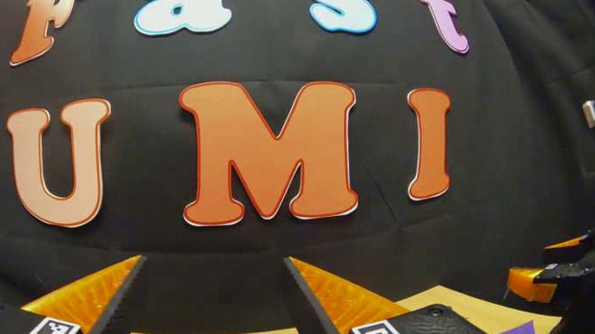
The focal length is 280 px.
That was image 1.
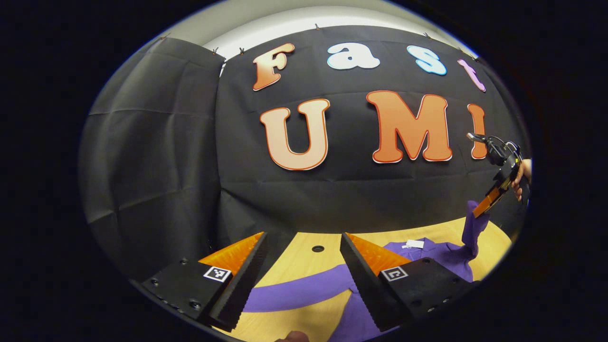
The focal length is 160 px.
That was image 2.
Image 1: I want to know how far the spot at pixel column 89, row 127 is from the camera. By my estimate, the spot at pixel column 89, row 127 is 143 millimeters from the camera.
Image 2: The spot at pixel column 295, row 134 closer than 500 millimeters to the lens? Yes
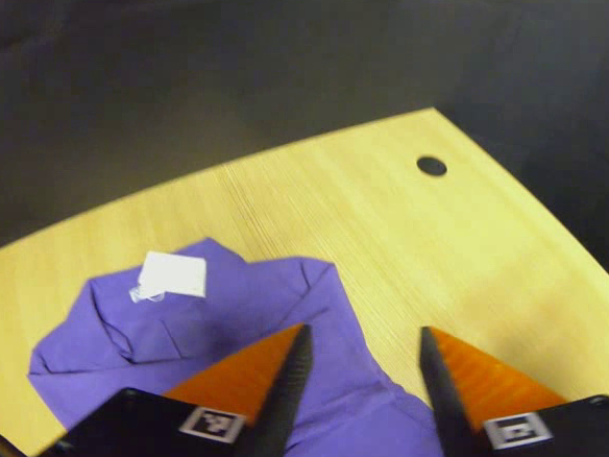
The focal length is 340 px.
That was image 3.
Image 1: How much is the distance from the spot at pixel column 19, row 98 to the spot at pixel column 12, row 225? The estimated distance from the spot at pixel column 12, row 225 to the spot at pixel column 19, row 98 is 123 millimeters.
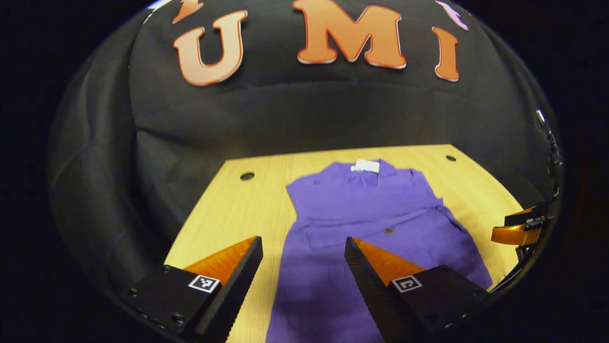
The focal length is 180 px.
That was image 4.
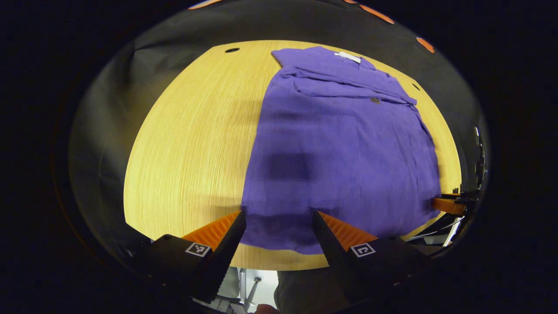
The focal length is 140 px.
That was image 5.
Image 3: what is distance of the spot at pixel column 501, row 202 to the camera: The z-distance from the camera to the spot at pixel column 501, row 202 is 516 millimeters.
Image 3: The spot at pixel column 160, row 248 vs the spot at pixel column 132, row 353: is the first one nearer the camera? No
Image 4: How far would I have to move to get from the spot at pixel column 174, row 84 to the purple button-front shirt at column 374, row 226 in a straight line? The actual distance between the spot at pixel column 174, row 84 and the purple button-front shirt at column 374, row 226 is close to 877 millimeters.
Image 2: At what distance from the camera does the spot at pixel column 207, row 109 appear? Seen from the camera, the spot at pixel column 207, row 109 lies at a depth of 225 millimeters.
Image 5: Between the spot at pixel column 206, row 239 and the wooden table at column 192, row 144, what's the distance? A string stretched from the spot at pixel column 206, row 239 to the wooden table at column 192, row 144 would measure 185 millimeters.
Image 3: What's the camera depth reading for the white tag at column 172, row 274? Measured from the camera, the white tag at column 172, row 274 is 413 millimeters away.
